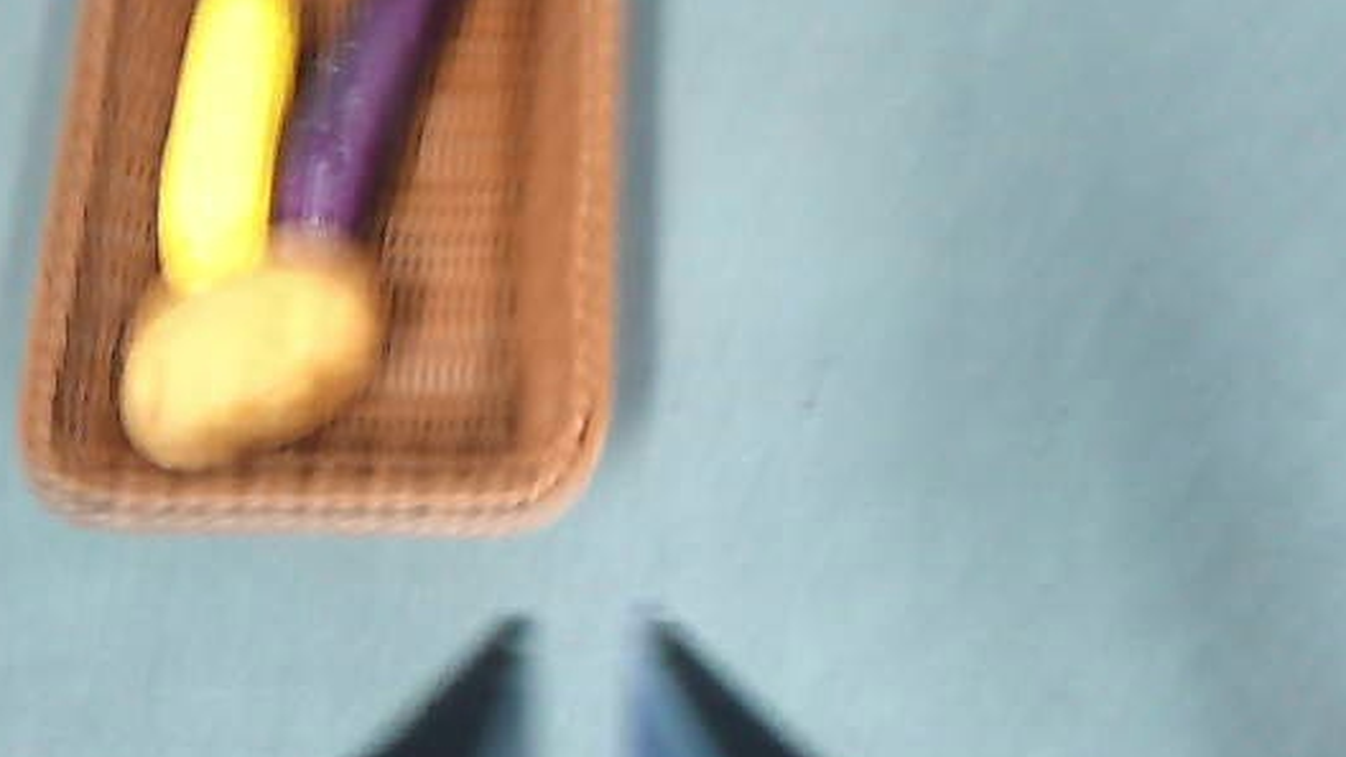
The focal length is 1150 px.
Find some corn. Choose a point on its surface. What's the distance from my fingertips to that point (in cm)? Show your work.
Where the fingertips would meet: at (608, 693), depth ≈ 12.3 cm
Corn: at (228, 113), depth ≈ 42.8 cm
Ahead = object depth − fingertip depth = 42.8 − 12.3 = 30.5 cm
Right of the fingertips ≈ -13.9 cm
Down from the fingertips ≈ -14.3 cm
Distance = √(ahead² + right² + down²) = √(30.5² + (-13.9)² + (-14.3)²) = 36.4 cm
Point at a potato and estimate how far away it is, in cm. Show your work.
Pixel: (251, 368)
Opposite edges: (120, 413), (375, 297)
Size in pixels = √((375 − 120)² + (413 − 297)²) = 280 px
Actual size ≈ 9.5 cm
Depth = focal length × actual size / size in pixels = 1150 × 9.5 / 280 = 39.0 cm
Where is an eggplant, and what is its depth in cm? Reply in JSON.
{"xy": [378, 64], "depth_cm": 43.6}
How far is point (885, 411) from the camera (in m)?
0.455
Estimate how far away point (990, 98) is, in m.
0.498
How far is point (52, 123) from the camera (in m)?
0.486
